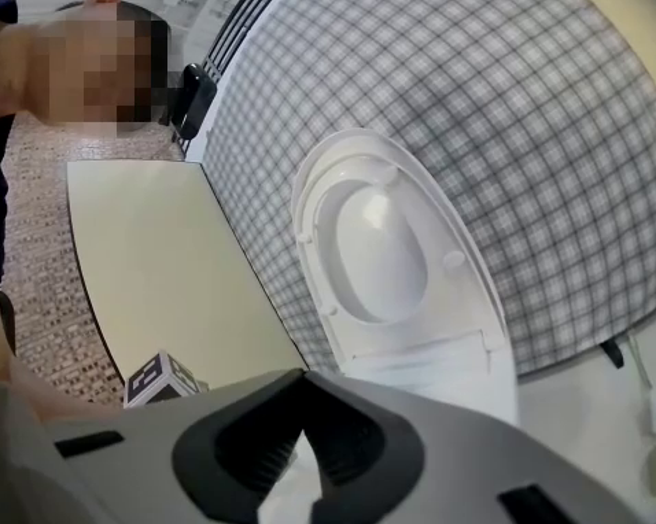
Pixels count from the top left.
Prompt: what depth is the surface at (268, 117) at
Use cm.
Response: 75.8

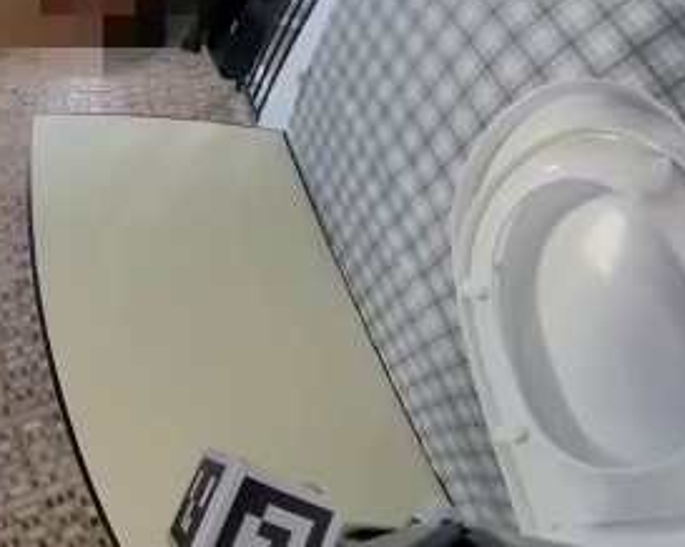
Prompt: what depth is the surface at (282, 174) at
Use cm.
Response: 141.4

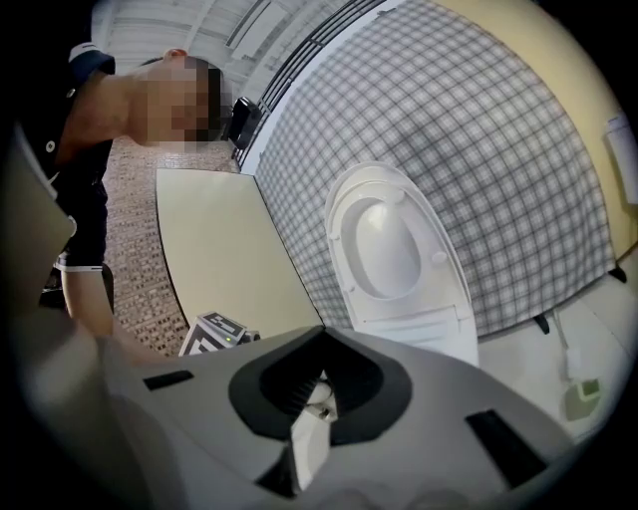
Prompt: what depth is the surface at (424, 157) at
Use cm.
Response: 45.6

